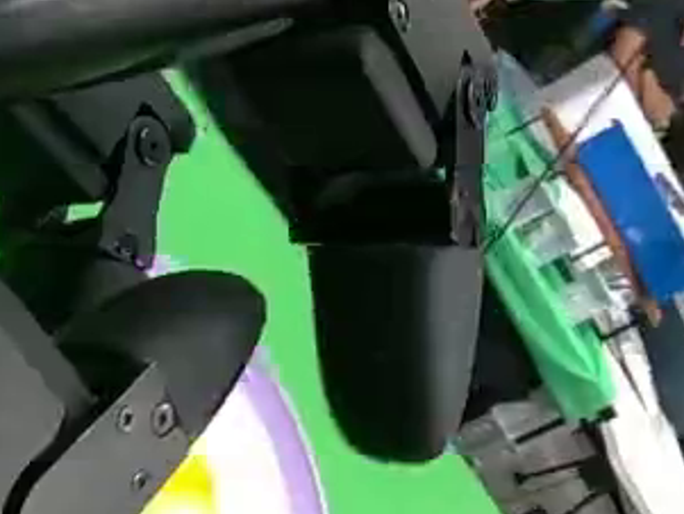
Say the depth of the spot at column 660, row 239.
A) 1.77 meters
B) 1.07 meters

B

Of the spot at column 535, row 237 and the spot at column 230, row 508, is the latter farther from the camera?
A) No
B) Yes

A

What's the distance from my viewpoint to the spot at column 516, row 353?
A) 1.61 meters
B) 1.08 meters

B

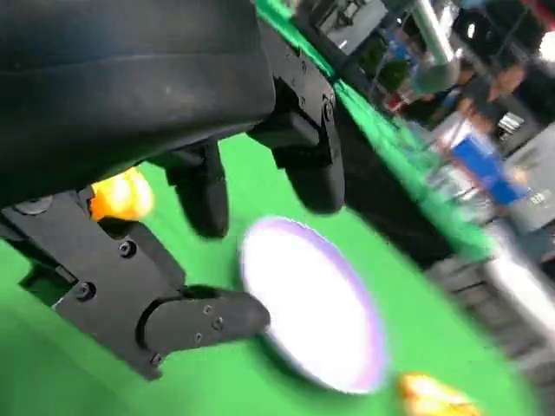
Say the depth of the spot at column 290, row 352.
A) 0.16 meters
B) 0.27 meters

B

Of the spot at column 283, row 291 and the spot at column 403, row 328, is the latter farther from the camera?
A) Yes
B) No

A

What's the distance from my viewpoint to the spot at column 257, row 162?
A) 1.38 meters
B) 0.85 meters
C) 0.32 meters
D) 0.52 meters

D

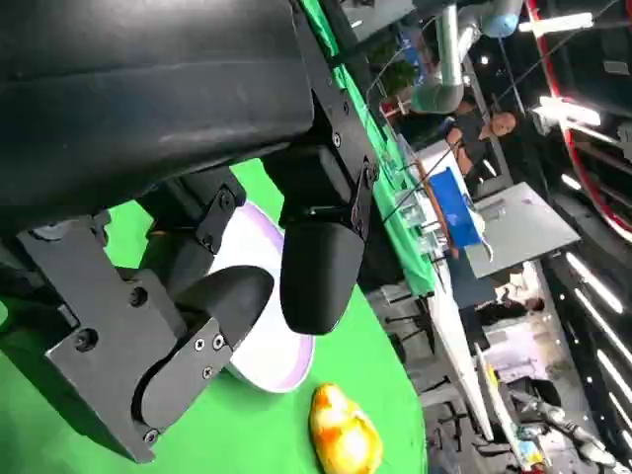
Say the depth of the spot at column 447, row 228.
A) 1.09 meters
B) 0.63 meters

A

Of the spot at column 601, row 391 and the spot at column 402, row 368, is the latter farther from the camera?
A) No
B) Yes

A

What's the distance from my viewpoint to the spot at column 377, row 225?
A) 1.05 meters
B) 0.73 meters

A

